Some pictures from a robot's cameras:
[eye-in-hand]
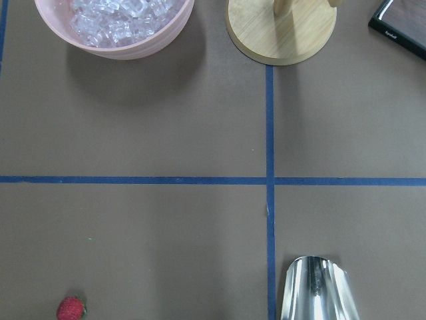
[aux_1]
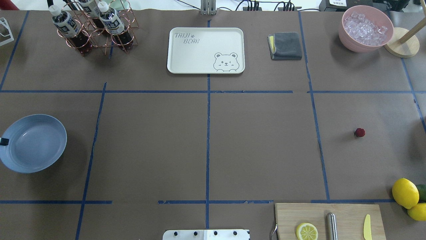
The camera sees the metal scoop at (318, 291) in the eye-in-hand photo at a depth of 36.4 cm.
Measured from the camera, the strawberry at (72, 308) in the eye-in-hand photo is 38.4 cm away.
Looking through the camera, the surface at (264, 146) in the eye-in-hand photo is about 40.7 cm away.
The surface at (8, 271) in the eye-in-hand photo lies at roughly 41.9 cm from the camera.
